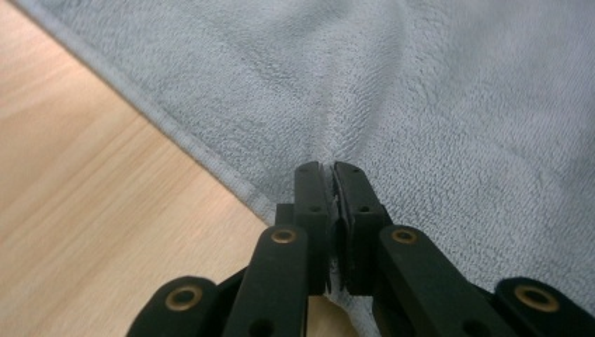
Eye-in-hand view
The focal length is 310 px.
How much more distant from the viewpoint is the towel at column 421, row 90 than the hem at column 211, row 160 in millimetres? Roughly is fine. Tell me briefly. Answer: That's about 53 mm.
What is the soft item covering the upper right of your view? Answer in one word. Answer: Towel
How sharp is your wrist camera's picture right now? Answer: The picture is somewhat soft and a little grainy, though the main surfaces are still easy to make out.
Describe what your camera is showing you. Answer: A grey-blue towel is spread over a light wood-grain surface, which shows at the left. My black gripper comes in from the bottom, with its two fingers close together and a fold of the cloth bunched between them.
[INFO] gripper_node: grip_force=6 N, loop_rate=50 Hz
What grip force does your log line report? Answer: 6 N
